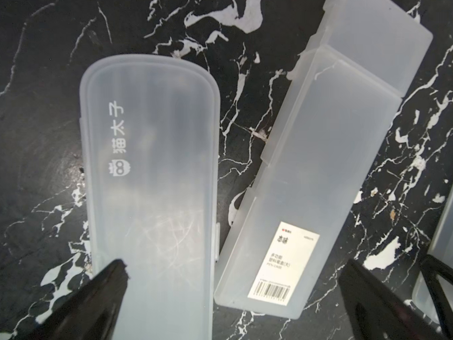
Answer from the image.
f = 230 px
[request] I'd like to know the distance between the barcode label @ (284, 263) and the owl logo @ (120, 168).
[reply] 4.7 inches
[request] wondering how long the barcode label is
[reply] 2.1 inches
